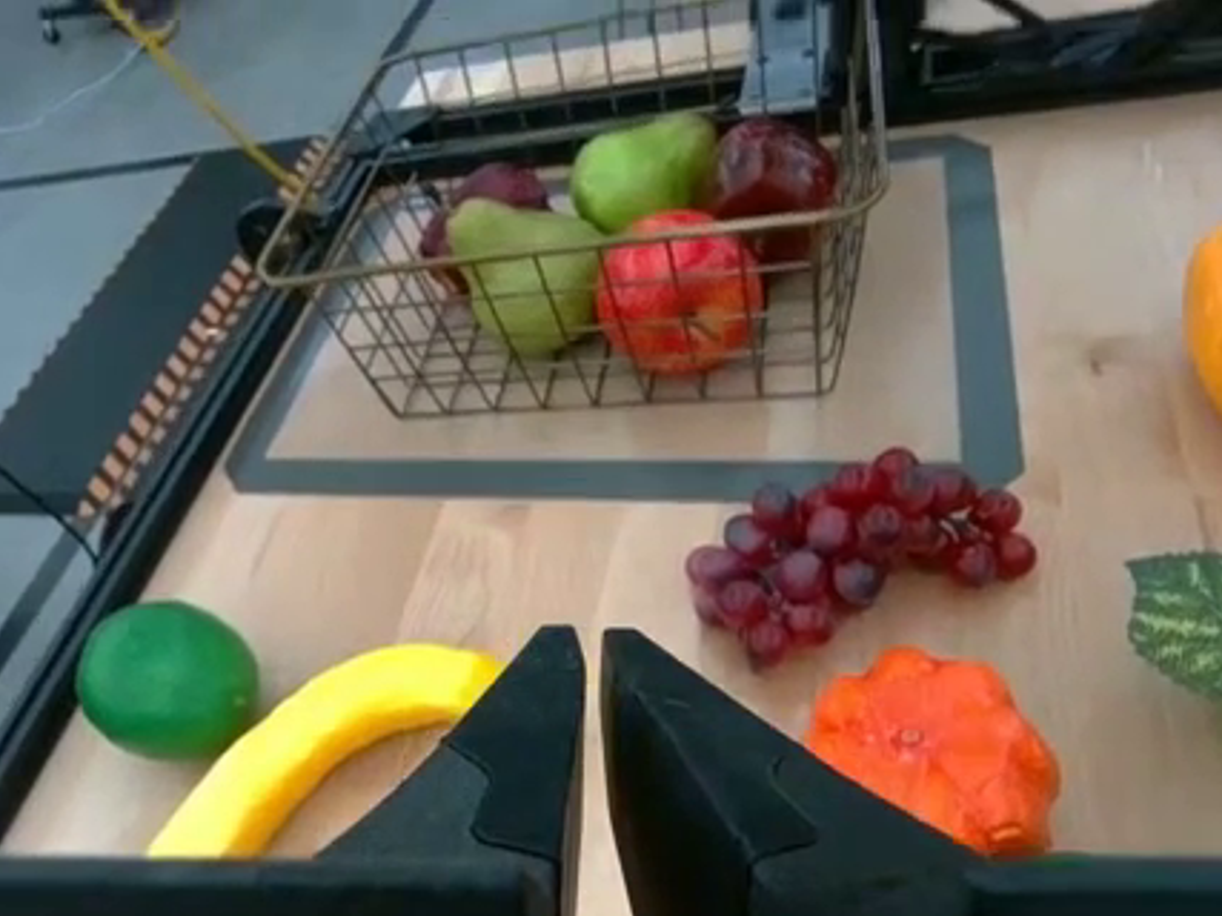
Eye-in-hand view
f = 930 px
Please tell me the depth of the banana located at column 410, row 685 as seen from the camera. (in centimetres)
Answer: 37.7 cm
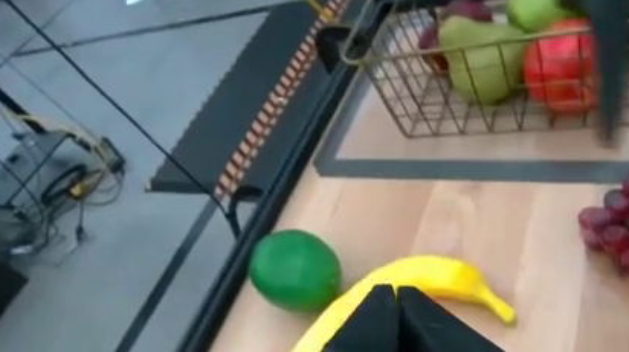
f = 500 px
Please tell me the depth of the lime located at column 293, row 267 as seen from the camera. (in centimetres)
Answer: 39.5 cm
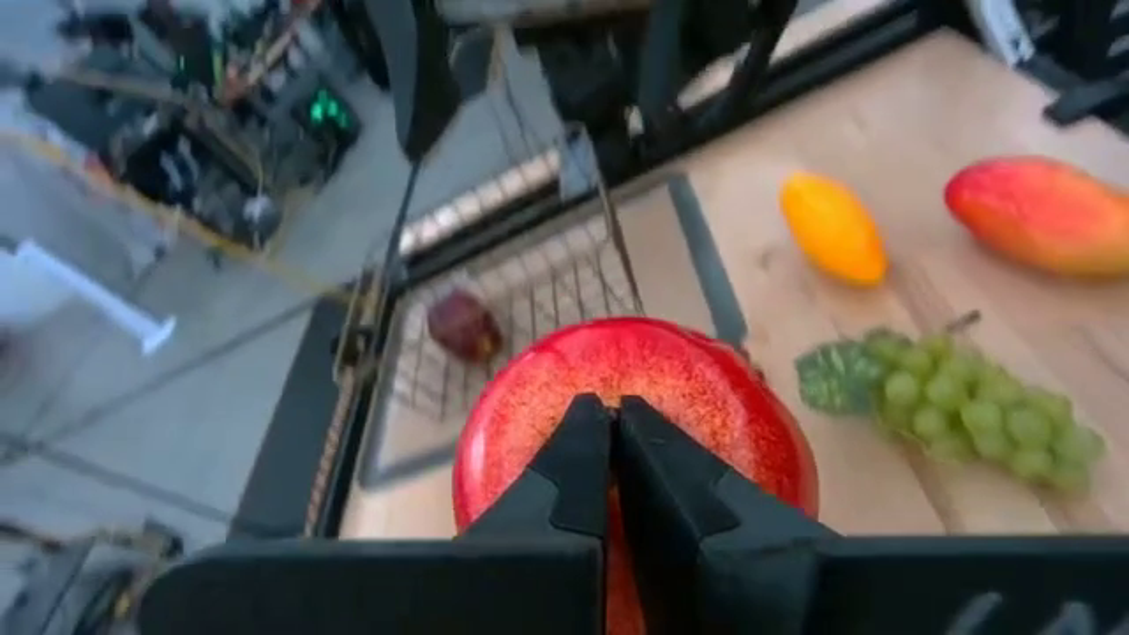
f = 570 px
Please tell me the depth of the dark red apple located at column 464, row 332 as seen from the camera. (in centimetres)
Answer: 58.4 cm
